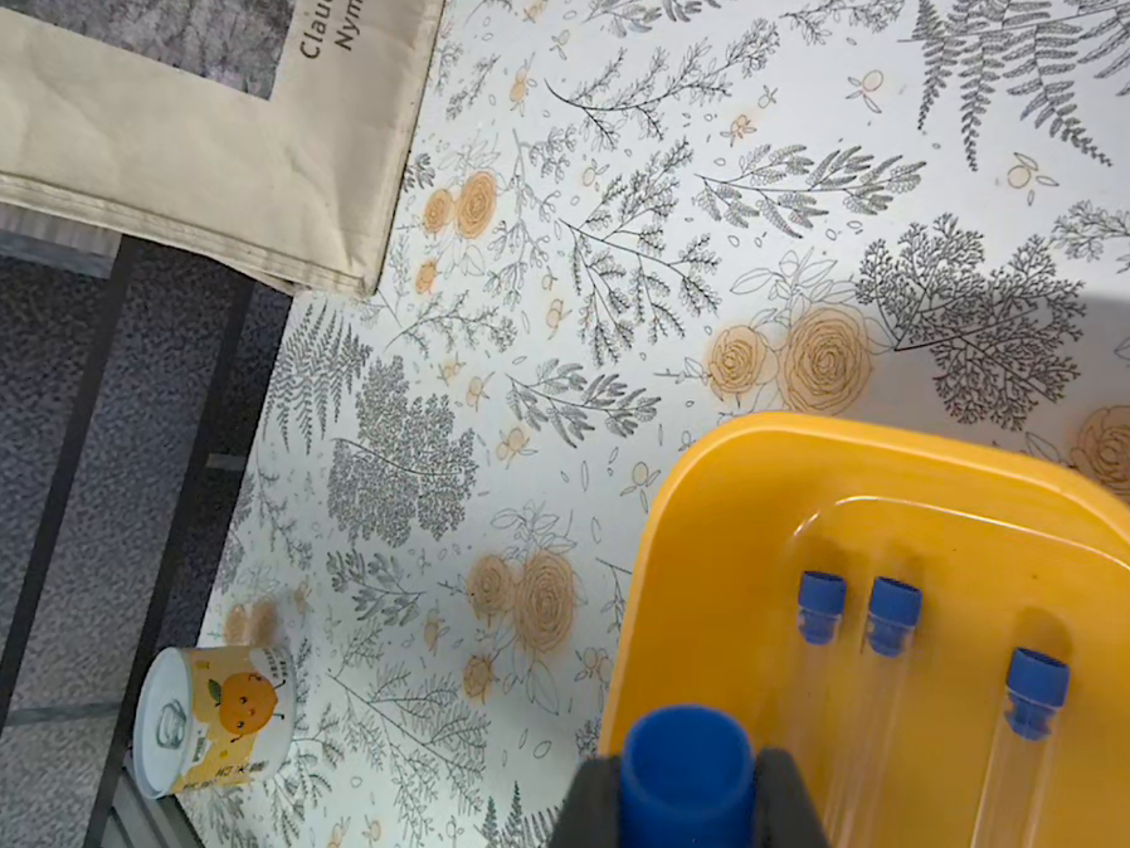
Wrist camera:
**teleop here, will the small printed can fit between the pads at 150 mm open?**
yes

**Estimate the distance between the camera and the blue cap at 691,751. Measure in mm. Just the number.**
87

**In this picture, how far from the camera is the yellow tray? Measure in mm. Just the number.**
250

**Tell me how far it is between the blue cap at 691,751 and the yellow tray at 1034,563. Measure in mm. Just the number.**
195

**Please report the distance between the lens and the small printed can. Measure in mm. Just the number.**
474

